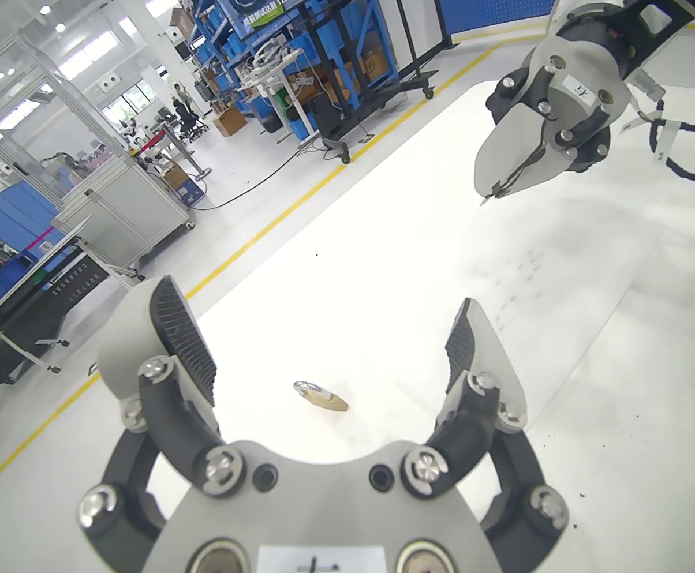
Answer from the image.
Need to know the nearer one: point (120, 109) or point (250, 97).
Point (250, 97).
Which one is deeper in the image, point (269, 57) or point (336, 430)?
Point (269, 57).
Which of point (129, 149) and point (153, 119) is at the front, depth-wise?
Point (129, 149).
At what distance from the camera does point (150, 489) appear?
Approx. 32cm.
